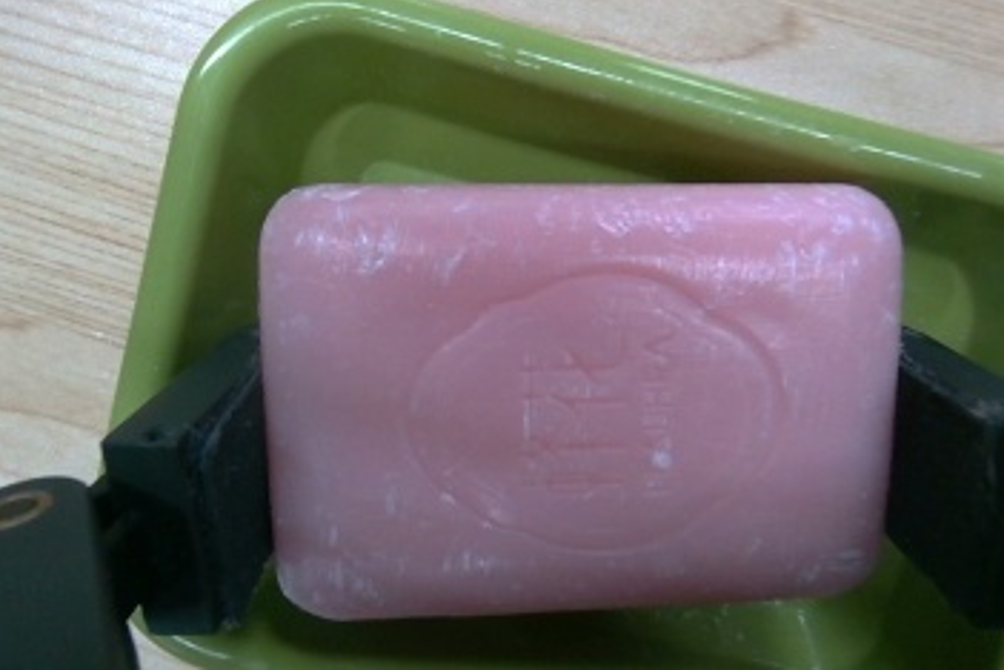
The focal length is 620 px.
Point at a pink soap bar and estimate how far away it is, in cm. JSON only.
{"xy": [582, 362], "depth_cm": 6.6}
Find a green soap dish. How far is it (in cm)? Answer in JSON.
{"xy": [358, 84], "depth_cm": 8.7}
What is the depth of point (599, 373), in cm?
6.6
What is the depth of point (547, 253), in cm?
6.4
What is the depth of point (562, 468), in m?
0.068
